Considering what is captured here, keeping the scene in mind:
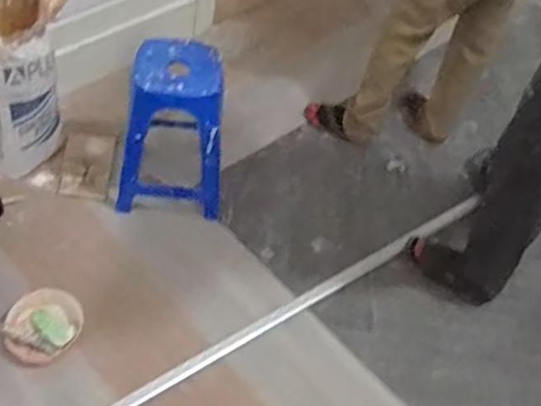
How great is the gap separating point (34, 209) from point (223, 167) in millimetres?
638

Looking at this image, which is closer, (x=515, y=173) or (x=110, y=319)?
(x=515, y=173)

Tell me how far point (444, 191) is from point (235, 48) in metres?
1.01

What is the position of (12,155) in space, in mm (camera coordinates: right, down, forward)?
(-821, -153, 1956)

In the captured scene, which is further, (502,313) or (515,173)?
(502,313)

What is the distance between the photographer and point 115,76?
242.4 centimetres

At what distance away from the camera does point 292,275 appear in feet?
6.45

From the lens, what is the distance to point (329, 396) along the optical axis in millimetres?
1786

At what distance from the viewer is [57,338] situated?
164.8cm

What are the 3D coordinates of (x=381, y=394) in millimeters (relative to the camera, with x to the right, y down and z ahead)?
(310, 539, 1767)

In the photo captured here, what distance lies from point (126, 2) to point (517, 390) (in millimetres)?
1808

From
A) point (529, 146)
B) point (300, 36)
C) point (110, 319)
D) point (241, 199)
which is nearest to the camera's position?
point (529, 146)

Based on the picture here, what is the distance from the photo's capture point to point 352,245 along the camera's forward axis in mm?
2047

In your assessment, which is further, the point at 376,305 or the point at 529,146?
the point at 376,305

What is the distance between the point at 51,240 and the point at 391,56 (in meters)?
1.26

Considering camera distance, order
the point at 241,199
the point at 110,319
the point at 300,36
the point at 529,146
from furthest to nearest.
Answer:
1. the point at 300,36
2. the point at 241,199
3. the point at 110,319
4. the point at 529,146

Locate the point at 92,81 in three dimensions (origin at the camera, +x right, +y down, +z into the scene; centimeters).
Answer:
(-67.3, -45.3, 236.6)

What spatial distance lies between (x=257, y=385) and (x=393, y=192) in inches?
34.65

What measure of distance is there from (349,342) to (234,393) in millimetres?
391

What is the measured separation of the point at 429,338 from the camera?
184.1 cm

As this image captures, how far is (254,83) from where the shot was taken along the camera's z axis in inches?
99.57

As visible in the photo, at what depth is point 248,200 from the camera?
2087mm

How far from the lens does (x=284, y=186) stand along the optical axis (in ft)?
7.08
